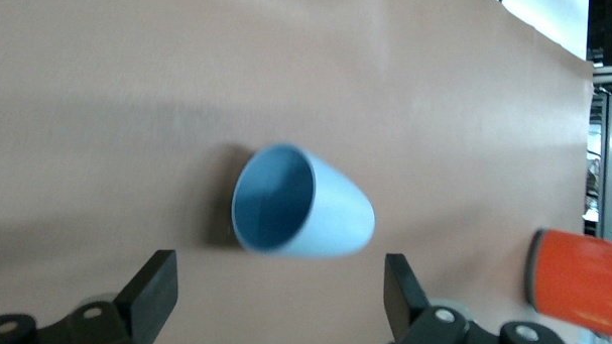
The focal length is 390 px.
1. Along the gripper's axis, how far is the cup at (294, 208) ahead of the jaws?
6.3 in.
